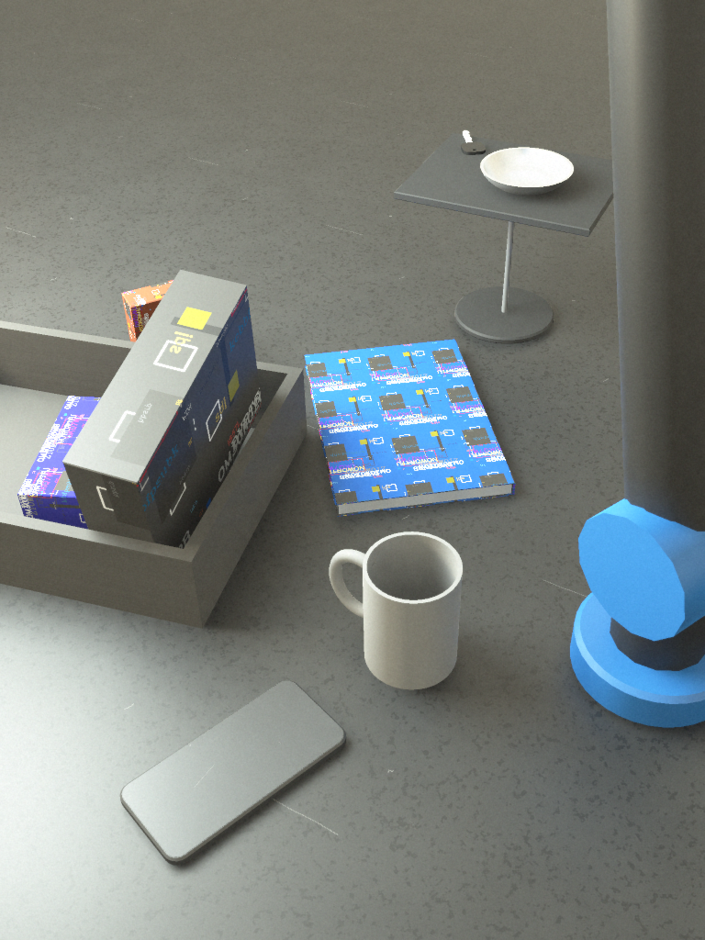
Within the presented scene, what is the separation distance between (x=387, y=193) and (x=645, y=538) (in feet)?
2.835

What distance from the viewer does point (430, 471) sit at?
37.95 inches

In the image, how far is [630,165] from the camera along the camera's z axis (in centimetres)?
58.6

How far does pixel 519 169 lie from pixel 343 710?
592mm

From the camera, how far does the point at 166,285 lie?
106.5cm

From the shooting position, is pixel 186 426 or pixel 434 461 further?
pixel 434 461

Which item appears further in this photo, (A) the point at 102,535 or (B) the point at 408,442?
(B) the point at 408,442

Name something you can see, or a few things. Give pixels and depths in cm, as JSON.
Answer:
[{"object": "key", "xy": [472, 146], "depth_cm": 112.7}, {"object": "box", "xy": [171, 416], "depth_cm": 78.5}]

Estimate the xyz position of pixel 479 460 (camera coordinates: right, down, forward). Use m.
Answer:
(0.116, -0.009, 0.974)

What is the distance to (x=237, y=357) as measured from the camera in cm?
88.8

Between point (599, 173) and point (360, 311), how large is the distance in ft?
0.972

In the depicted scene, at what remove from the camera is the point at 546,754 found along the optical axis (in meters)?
0.751

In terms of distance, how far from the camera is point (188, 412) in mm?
812

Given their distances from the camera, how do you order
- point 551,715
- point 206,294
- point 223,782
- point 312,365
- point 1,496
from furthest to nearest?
point 312,365 → point 1,496 → point 206,294 → point 551,715 → point 223,782

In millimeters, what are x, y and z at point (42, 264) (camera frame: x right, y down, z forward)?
(-376, -249, 1296)

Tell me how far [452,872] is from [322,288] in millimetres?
733

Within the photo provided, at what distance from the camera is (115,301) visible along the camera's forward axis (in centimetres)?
122.7

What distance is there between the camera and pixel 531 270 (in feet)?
4.139
